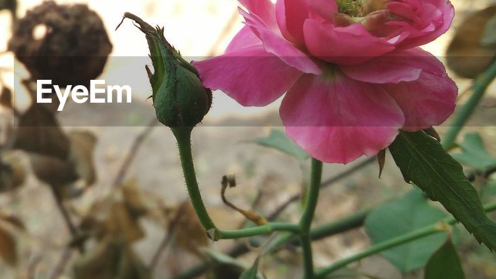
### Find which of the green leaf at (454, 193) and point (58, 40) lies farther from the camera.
Point (58, 40).

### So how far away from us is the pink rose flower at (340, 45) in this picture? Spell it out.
Seven inches.

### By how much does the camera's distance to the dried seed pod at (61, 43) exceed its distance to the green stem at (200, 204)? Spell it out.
Three inches.

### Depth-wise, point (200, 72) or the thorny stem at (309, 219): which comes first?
Point (200, 72).

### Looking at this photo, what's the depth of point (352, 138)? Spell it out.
Seven inches.

